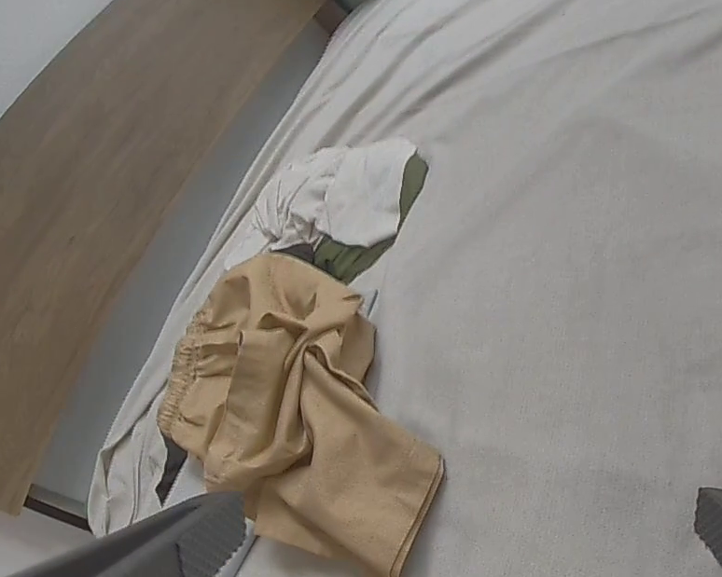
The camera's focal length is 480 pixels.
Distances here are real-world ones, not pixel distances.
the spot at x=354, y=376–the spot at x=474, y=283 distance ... 13.0 cm
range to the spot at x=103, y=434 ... 96.1 cm
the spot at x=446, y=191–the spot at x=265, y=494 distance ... 34.6 cm
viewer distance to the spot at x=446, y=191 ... 51.0 cm
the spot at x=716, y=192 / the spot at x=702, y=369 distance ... 13.2 cm
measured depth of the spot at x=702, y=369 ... 23.2 cm
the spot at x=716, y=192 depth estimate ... 27.1 cm
